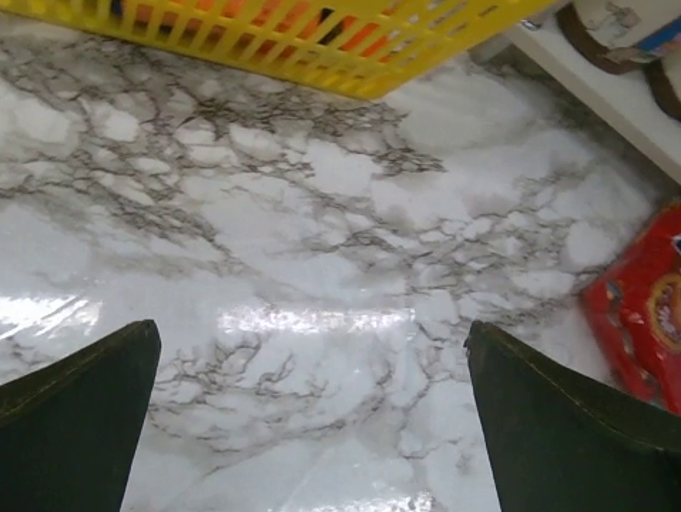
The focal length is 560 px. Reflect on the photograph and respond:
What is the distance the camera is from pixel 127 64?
0.367 meters

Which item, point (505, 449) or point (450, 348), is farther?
point (450, 348)

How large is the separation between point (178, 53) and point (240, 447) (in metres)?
0.264

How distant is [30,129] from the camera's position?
334 millimetres

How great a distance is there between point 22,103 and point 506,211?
378mm

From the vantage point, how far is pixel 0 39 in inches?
13.20

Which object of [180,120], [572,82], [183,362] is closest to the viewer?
[183,362]

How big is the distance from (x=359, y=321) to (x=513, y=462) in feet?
0.975

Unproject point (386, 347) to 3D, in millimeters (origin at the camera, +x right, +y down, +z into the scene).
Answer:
(34, 68, 415)

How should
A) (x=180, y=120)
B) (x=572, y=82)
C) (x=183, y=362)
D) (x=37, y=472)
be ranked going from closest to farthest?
(x=37, y=472)
(x=183, y=362)
(x=180, y=120)
(x=572, y=82)

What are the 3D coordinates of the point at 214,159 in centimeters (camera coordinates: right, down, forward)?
(-8.6, -6.6, 38.2)

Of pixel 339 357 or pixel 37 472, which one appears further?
pixel 339 357

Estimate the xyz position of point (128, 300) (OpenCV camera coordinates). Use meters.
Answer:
(-0.130, 0.027, 0.341)

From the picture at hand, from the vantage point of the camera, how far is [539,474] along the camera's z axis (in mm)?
99

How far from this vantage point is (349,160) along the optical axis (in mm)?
431

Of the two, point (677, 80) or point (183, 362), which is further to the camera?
point (677, 80)

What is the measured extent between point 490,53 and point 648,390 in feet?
1.056

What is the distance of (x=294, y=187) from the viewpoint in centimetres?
40.5

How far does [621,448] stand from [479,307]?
1.306 ft

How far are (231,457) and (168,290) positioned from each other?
0.113 metres

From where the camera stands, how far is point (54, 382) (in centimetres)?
9.8

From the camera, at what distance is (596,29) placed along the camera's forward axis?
17.65 inches

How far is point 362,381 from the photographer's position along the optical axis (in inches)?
15.81
